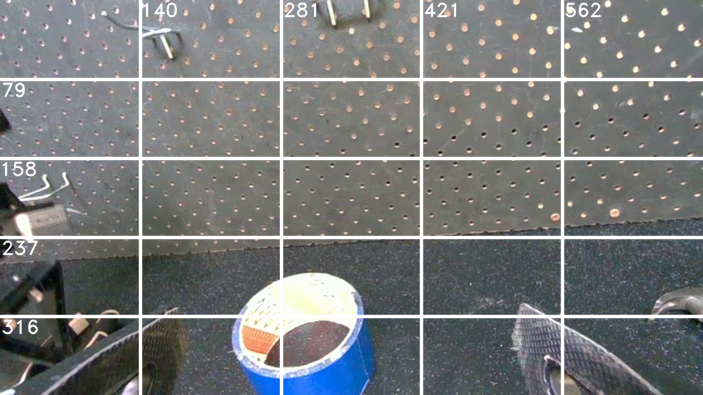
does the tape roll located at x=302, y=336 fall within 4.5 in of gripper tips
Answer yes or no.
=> no
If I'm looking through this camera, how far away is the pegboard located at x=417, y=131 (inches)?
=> around 12.7 in
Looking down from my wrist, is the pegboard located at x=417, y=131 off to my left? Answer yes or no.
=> no
